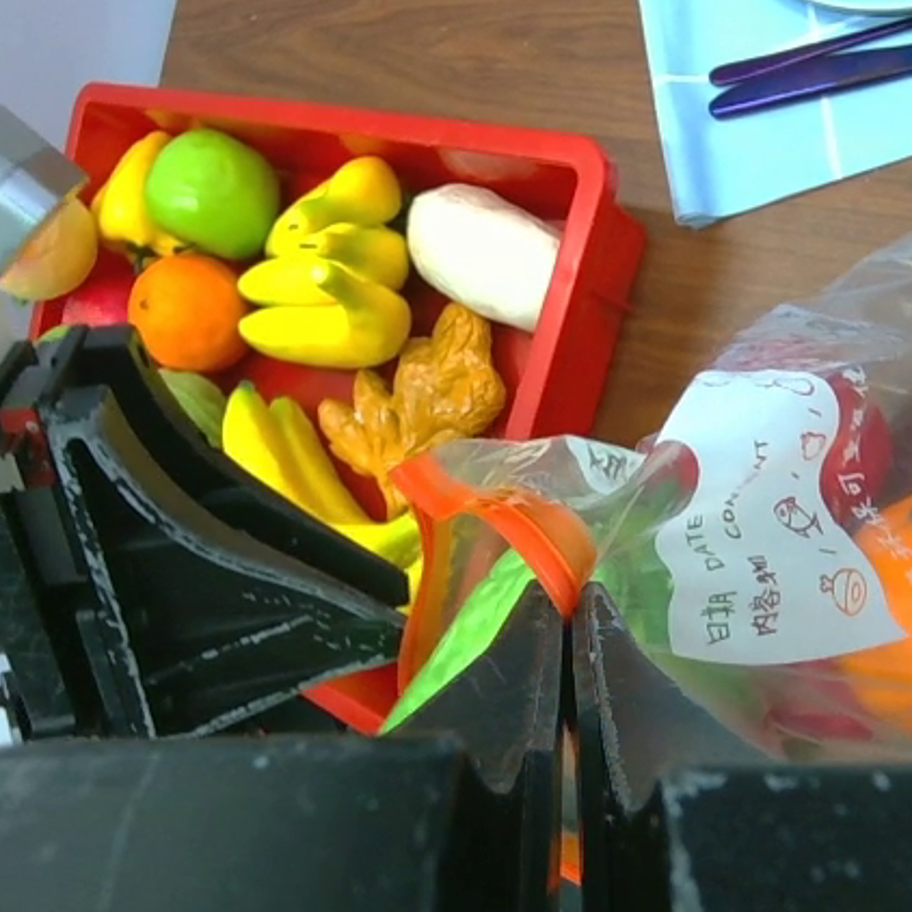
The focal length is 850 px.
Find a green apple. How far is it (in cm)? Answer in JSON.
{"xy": [210, 189], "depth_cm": 50.6}
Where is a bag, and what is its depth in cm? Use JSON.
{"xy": [779, 547], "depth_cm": 19.8}
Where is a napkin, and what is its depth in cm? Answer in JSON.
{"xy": [712, 16], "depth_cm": 40.8}
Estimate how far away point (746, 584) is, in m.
0.189
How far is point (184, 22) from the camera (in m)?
0.640
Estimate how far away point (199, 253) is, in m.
0.538
